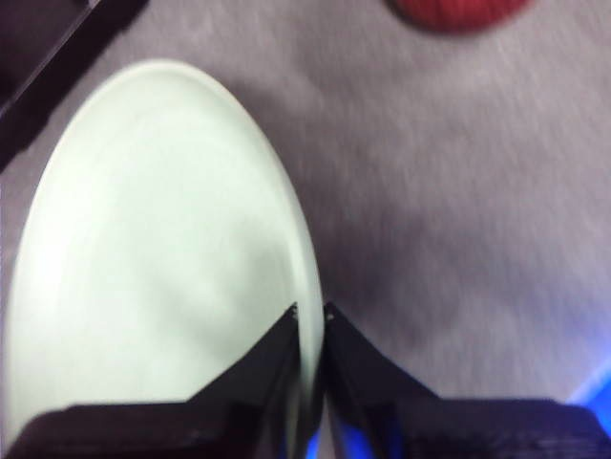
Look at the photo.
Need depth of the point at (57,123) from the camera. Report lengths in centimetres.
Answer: ~25.0 cm
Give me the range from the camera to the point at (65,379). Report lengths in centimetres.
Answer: ~20.4 cm
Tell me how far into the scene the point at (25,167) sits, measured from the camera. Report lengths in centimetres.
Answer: ~25.3 cm
